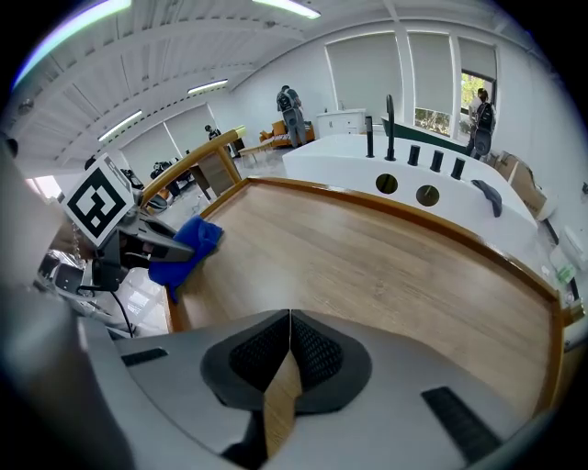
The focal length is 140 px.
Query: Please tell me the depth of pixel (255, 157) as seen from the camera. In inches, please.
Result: 135.4 in.
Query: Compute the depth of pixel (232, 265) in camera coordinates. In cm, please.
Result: 17.8 cm.
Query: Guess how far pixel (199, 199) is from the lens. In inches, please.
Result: 97.6 in.
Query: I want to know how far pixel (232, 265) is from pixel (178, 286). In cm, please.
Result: 11.2 cm.
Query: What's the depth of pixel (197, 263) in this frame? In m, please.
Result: 0.204 m.
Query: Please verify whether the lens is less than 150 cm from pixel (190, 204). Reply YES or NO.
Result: NO.
